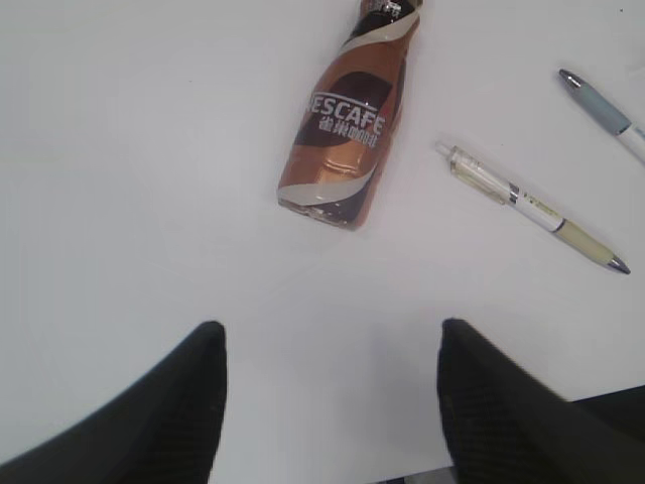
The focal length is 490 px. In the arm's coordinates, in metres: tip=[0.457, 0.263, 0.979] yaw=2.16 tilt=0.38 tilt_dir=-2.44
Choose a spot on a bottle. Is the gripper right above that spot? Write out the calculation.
Bottle: pixel (348, 126)
Spot straight below the gripper: (341, 272)
Error right in the picture ≈ 0.004 m
Error up in the picture ≈ 0.089 m
Picture right, in the arm's axes = (cos(yaw), sin(yaw)) = (cos(2.16), sin(2.16)) = (-0.556, 0.831)
Picture up, in the arm's axes = (-sin(yaw), cos(yaw)) = (-0.831, -0.556)
Move = error right × picture right + error up × picture up = 0.004 × (-0.556, 0.831) + 0.089 × (-0.831, -0.556) = (-0.076, -0.046) m
Target = tip + move = (0.457, 0.263) + (-0.076, -0.046) = (0.381, 0.217) m
Length of the move = √((-0.076)² + (-0.046)²) = 0.089 m
Lined up (within 0.02 m)? 0.089 ≥ 0.02, so no
